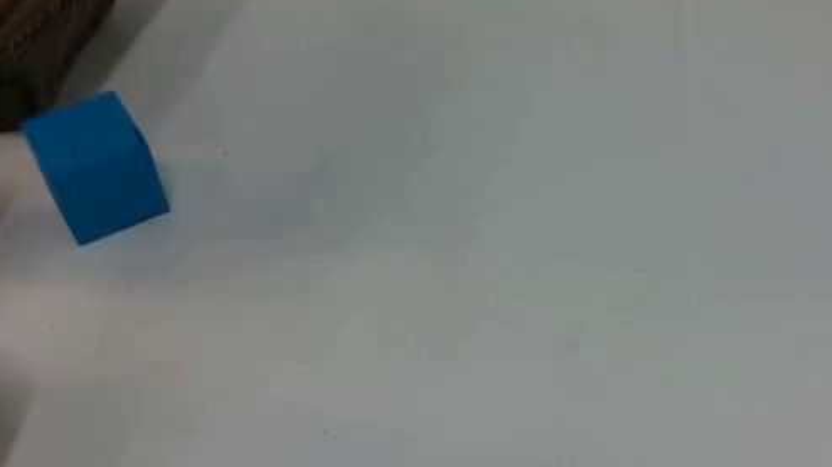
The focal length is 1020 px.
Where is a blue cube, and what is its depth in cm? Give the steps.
Pixel: (98, 167)
Endpoints: (72, 104), (122, 230)
Span in pixels = √((122 - 72)² + (230 - 104)²) = 136 px
True span ≈ 6.7 cm
Depth = focal length · true span / span in pixels = 1020 · 6.7 / 136 = 50.2 cm
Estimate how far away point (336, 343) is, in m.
0.49
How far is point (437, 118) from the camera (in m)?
0.60
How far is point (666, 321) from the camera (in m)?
0.50
